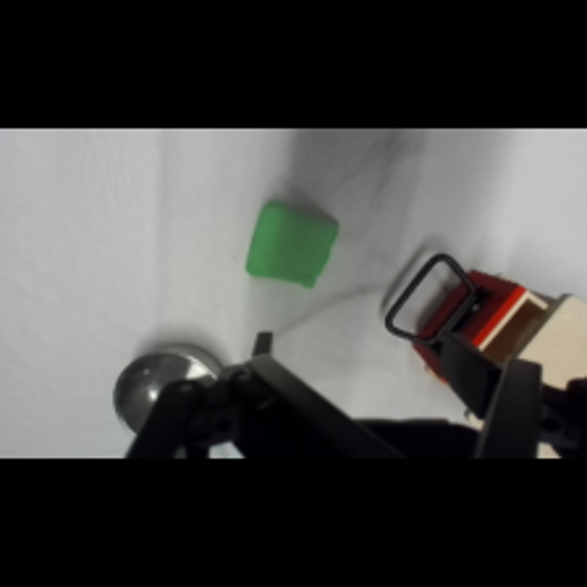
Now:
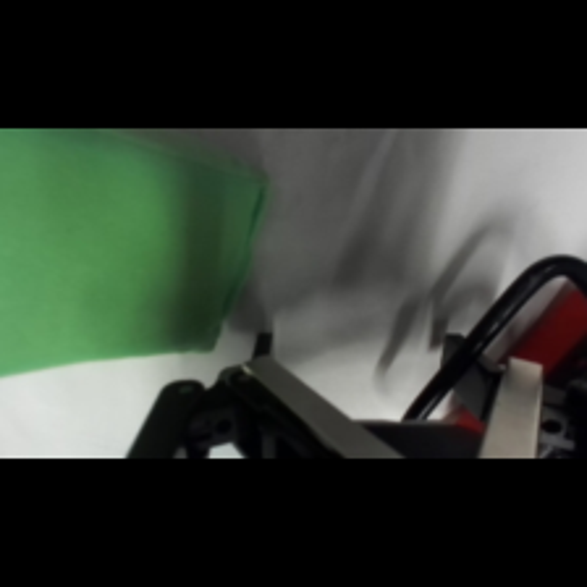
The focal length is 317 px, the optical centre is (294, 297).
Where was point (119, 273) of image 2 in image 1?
[292, 250]
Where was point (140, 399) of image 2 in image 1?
[276, 309]
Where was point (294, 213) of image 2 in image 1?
[342, 237]
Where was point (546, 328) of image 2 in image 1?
[452, 291]
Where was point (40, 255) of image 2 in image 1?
[279, 242]
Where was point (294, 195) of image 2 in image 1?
[342, 231]
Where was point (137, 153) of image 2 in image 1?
[303, 218]
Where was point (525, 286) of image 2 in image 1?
[425, 264]
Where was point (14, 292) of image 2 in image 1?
[273, 251]
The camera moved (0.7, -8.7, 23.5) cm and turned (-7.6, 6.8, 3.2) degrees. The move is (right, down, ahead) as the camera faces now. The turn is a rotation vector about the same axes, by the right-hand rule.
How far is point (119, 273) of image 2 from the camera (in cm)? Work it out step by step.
Same point in image 1: (292, 250)
Lens distortion: small
Without the rotation = (292, 250) rotated by (7.6, -6.8, -3.2) degrees = (250, 207)
Shift in x = 250 - 119 = 131 px
Pixels from centre = 250 - 294 = -44 px
Depth = (focal length × move right - pixels from centre × move ahead) / shift = (317 × 0.7 - (-44) × 23.5) / 131 = (221.9 - (-1034)) / 131 = 1255.9 / 131 = 9.6 cm
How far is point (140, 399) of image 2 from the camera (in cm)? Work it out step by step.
Same point in image 1: (276, 309)
Lens distortion: small
Without the rotation = (276, 309) rotated by (7.6, -6.8, -3.2) degrees = (237, 269)
Shift in y = 269 - 399 = -130 px
Pixels from centre = 269 - 297 = -28 px
Depth = (focal length × move down - pixels from centre × move ahead) / shift = (317 × (-8.7) - (-28) × 23.5) / (-130) = (-2757.9 - (-658)) / (-130) = -2099.9 / (-130) = 16.2 cm
